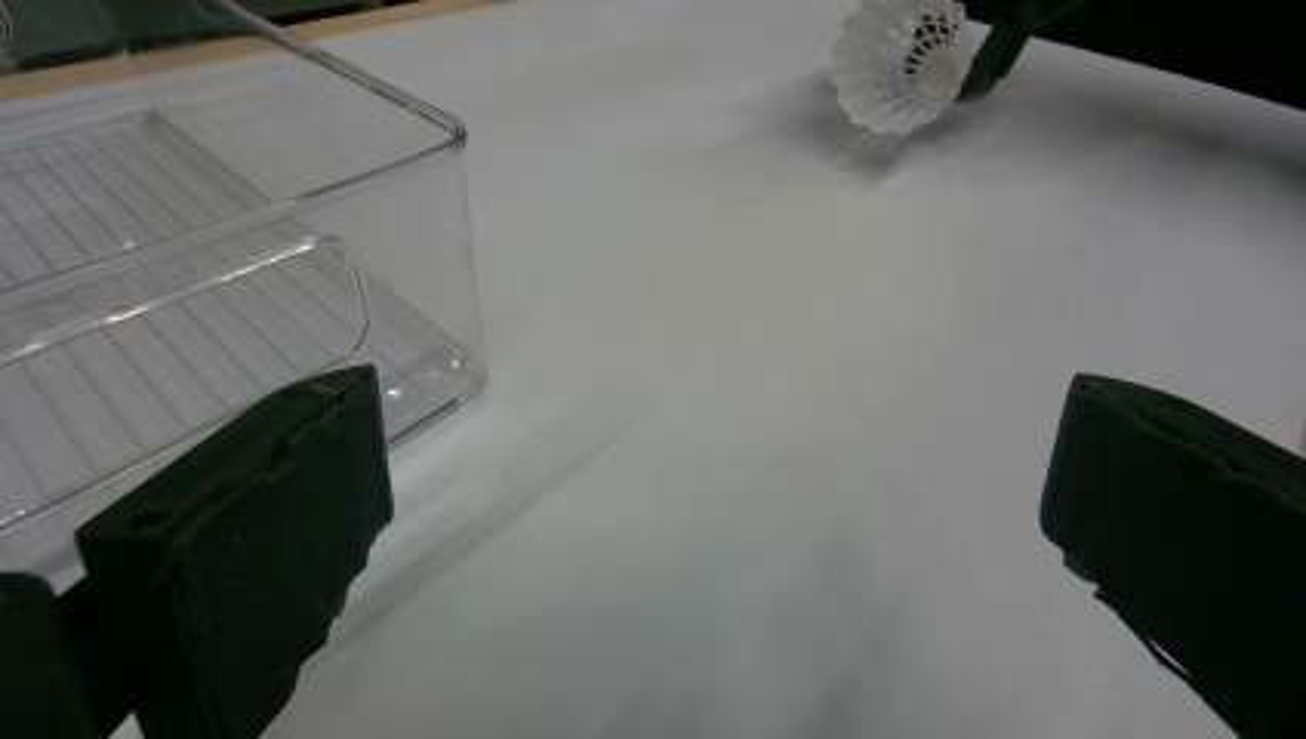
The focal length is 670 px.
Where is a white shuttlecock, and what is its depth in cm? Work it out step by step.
Position in the image: (904, 44)
Edges: (836, 66), (968, 66)
Size in pixels = 968 - 836 = 132 px
Real size ~ 6.2 cm
Depth = focal length * real size / size in pixels = 670 * 6.2 / 132 = 31.5 cm
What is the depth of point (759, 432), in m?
0.197
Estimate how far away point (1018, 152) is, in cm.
35.9
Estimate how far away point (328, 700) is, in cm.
13.4
